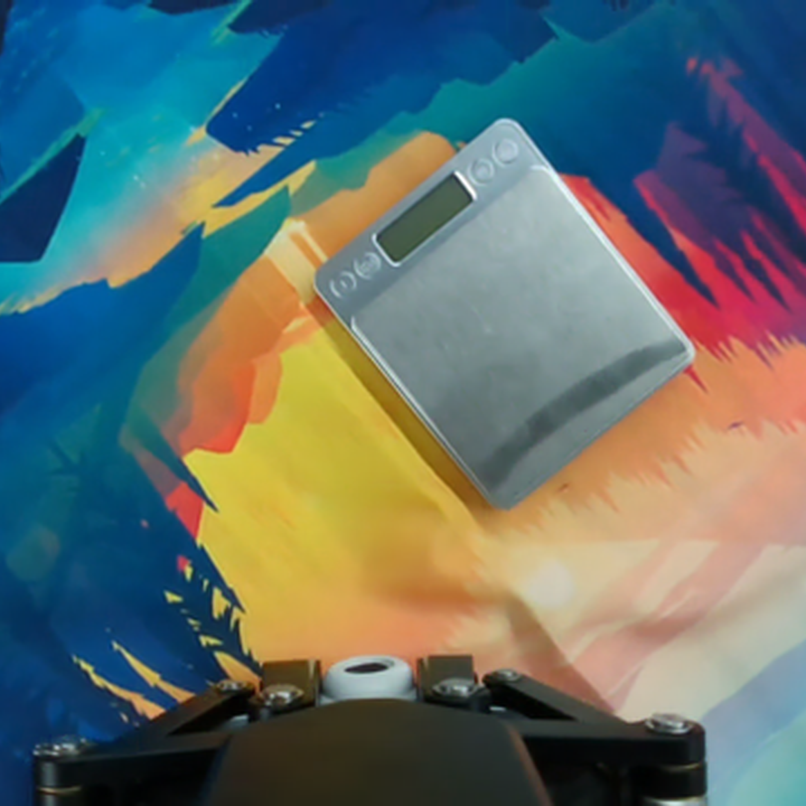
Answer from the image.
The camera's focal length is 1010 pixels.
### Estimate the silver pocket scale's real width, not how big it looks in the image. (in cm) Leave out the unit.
10.6

